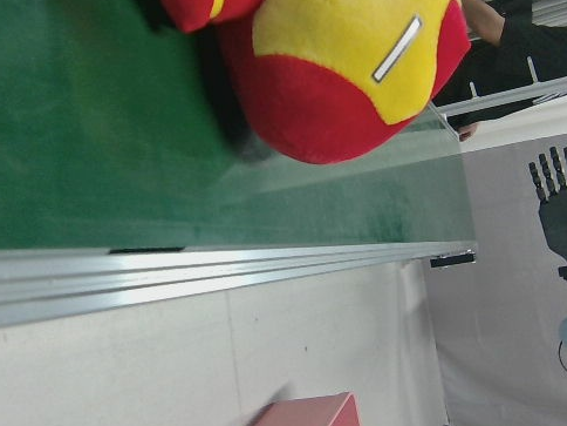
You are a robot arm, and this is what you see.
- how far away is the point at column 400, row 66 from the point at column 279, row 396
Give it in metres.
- 0.563 metres
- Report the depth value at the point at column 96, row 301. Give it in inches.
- 7.1 inches
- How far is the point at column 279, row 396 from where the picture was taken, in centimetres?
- 71.9 centimetres
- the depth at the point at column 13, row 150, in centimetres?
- 15.8 centimetres
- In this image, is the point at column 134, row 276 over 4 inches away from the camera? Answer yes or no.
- Yes
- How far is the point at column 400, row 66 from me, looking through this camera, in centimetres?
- 25.3 centimetres
